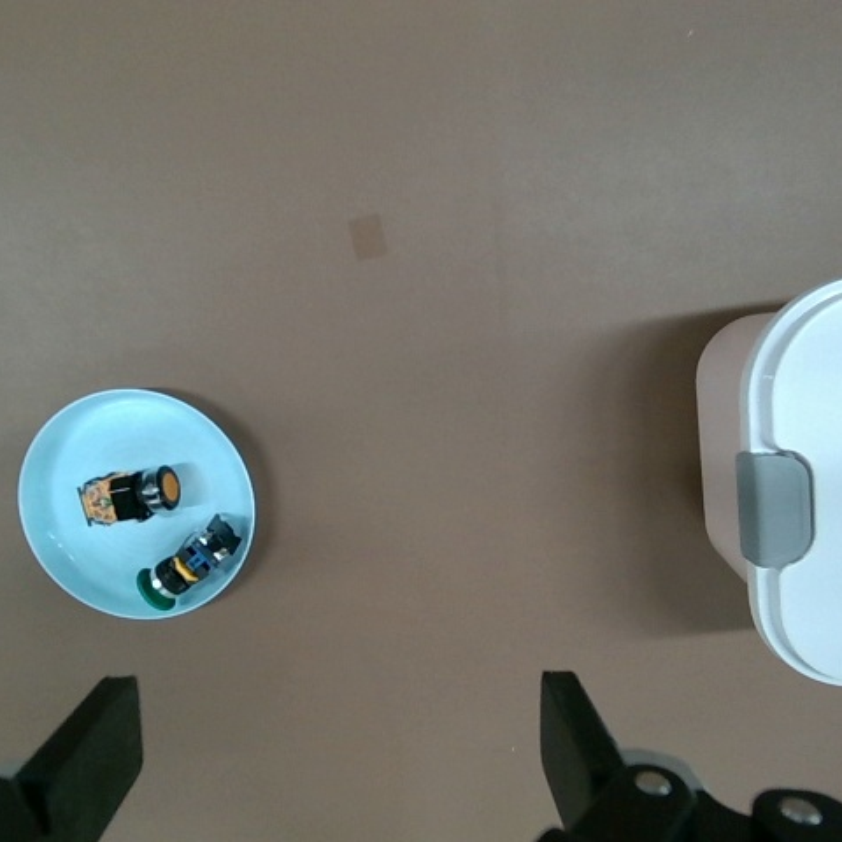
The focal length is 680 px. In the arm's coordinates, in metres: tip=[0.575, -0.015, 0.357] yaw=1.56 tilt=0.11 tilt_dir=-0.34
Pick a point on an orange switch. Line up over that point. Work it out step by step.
Orange switch: pixel (134, 497)
Spot straight below the gripper: (391, 419)
Gap right in the image ≈ -0.193 m
Gap up in the image ≈ -0.053 m
Image right, in the arm's axes = (cos(yaw), sin(yaw)) = (cos(1.56), sin(1.56)) = (0.011, 1.000)
Image up, in the arm's axes = (-sin(yaw), cos(yaw)) = (-1.000, 0.011)
Move = gap right * image right + gap up * image up = -0.193 * (0.011, 1.000) + (-0.053) * (-1.000, 0.011) = (0.051, -0.194) m
New position = tip + move = (0.575, -0.015) + (0.051, -0.194) = (0.626, -0.209) m
Distance to move = sqrt(0.051^2 + (-0.194)^2) = 0.201 m
Lined up already (within 0.02 m)? 0.201 >= 0.02, so no
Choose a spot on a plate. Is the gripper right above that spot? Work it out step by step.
Plate: pixel (69, 456)
Spot straight below the gripper: (391, 419)
Gap right in the image ≈ -0.256 m
Gap up in the image ≈ -0.028 m
Image right, in the arm's axes = (cos(yaw), sin(yaw)) = (cos(1.56), sin(1.56)) = (0.011, 1.000)
Image up, in the arm's axes = (-sin(yaw), cos(yaw)) = (-1.000, 0.011)
Move = gap right * image right + gap up * image up = -0.256 * (0.011, 1.000) + (-0.028) * (-1.000, 0.011) = (0.025, -0.256) m
New position = tip + move = (0.575, -0.015) + (0.025, -0.256) = (0.600, -0.271) m
Distance to move = sqrt(0.025^2 + (-0.256)^2) = 0.257 m
Lined up (within 0.02 m)? 0.257 >= 0.02, so no
